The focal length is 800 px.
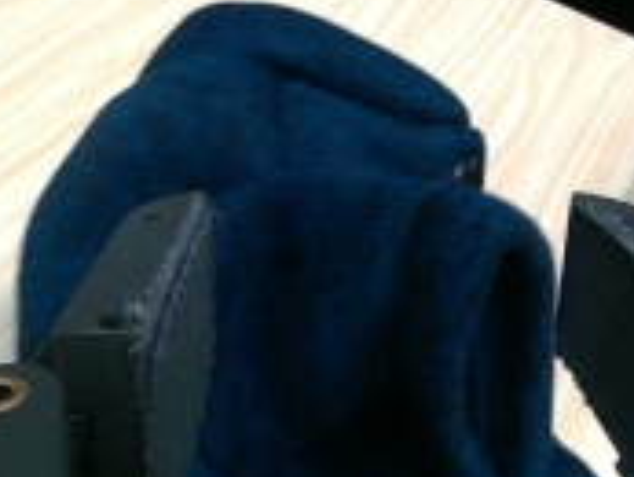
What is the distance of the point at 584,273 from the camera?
0.099 metres

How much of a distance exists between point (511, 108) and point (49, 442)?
34.6 centimetres

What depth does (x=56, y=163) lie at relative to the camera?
0.312 m

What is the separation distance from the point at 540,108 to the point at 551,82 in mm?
23

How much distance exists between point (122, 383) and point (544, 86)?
357 mm

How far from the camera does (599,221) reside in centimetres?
9.4

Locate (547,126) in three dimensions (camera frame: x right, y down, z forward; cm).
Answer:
(10.9, -5.3, 37.3)

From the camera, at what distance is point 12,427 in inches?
2.44

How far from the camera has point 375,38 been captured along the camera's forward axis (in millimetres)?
396

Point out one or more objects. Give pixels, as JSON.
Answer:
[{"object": "navy fleece", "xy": [313, 317]}]

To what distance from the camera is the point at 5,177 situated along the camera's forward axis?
304 mm

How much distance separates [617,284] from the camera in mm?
90

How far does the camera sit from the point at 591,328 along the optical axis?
9.7cm

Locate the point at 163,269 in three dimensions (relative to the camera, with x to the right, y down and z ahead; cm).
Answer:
(-1.6, 0.3, 8.3)
